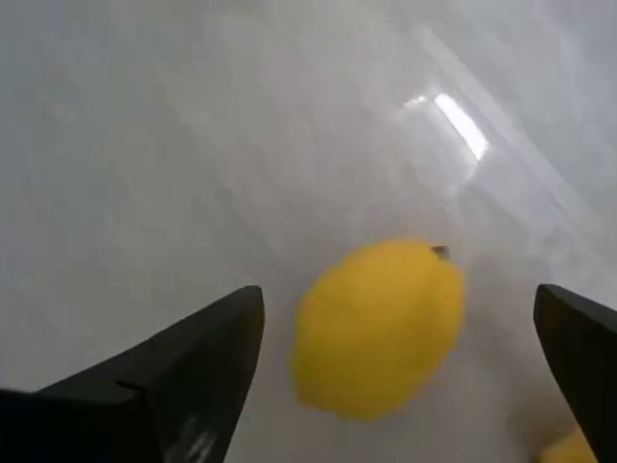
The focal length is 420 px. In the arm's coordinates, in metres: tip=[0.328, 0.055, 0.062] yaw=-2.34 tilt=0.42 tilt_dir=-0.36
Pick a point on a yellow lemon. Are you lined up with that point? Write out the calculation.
Yellow lemon: pixel (379, 326)
Spot straight below the gripper: (409, 290)
Offset right in the image ≈ -0.010 m
Offset up in the image ≈ -0.013 m
Image right, in the arm's axes = (cos(yaw), sin(yaw)) = (cos(-2.34), sin(-2.34)) = (-0.696, -0.718)
Image up, in the arm's axes = (-sin(yaw), cos(yaw)) = (0.718, -0.696)
Move = offset right · image right + offset up · image up = -0.010 · (-0.696, -0.718) + (-0.013) · (0.718, -0.696) = (-0.002, 0.016) m
Goal = tip + move = (0.328, 0.055) + (-0.002, 0.016) = (0.326, 0.071) m
Distance to move = √((-0.002)² + 0.016²) = 0.016 m
Lined up (within 0.02 m)? 0.016 < 0.02, so yes
